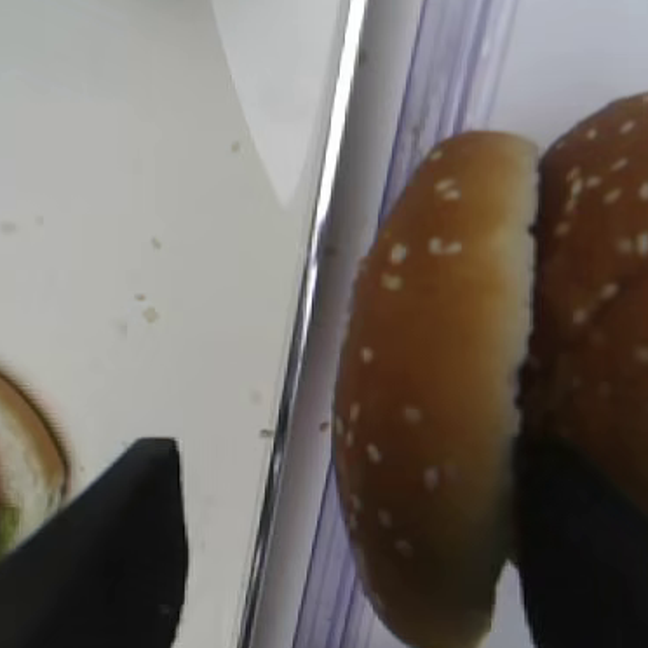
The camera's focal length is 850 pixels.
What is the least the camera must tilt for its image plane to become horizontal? 23 degrees.
